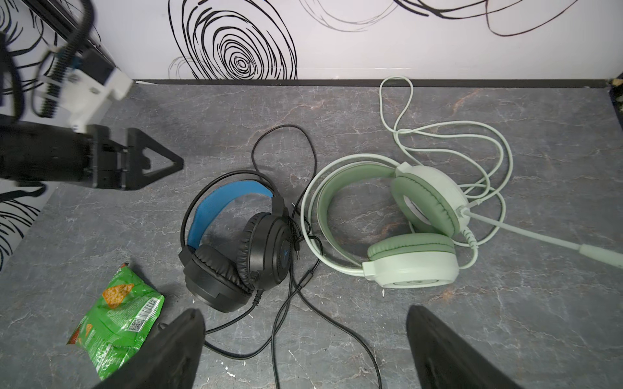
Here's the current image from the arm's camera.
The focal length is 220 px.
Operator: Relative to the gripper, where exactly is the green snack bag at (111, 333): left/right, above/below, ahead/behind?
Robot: 11.0 inches to the left, then 8.8 inches down, then 5.4 inches forward.
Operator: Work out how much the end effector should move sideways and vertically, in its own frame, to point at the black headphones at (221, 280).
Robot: 3.9 inches to the left, then 4.9 inches down.
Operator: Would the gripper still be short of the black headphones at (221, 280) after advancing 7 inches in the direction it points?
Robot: Nope.
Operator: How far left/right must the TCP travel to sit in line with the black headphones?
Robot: 3.9 inches to the left.
